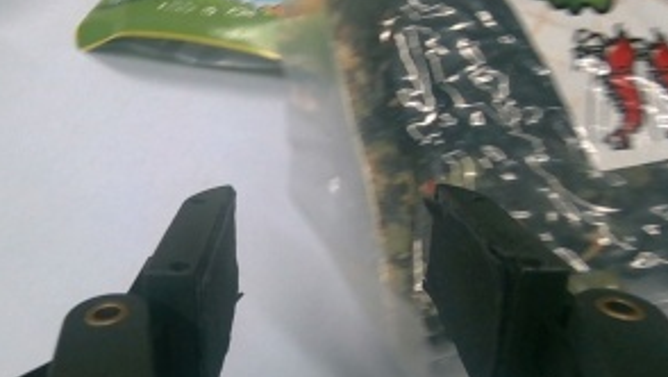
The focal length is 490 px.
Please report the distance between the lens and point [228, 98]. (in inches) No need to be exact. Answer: The camera is 8 inches from point [228, 98].
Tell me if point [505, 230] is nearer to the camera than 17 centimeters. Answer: Yes.
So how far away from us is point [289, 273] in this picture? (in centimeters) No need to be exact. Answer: Maybe 16 centimeters.
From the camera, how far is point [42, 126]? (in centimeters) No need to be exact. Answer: Approximately 21 centimeters.
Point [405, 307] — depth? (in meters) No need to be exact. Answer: Around 0.12 meters.
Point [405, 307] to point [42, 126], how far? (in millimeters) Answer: About 182 millimeters, straight-line.
